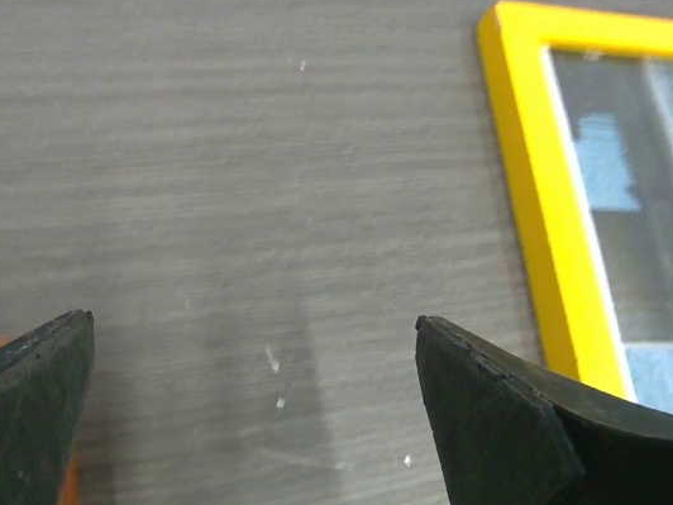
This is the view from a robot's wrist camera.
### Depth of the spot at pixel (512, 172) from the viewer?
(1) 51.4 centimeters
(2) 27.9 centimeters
(2) 27.9 centimeters

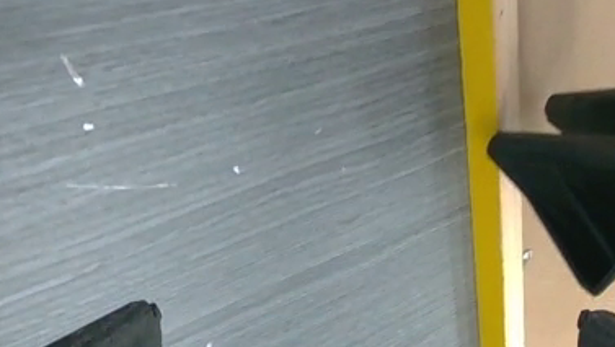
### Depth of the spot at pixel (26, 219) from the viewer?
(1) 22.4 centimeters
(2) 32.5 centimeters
(1) 22.4 centimeters

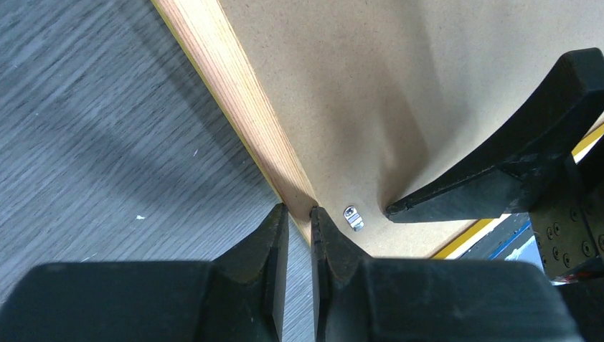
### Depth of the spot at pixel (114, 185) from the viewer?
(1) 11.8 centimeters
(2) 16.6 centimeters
(1) 11.8 centimeters

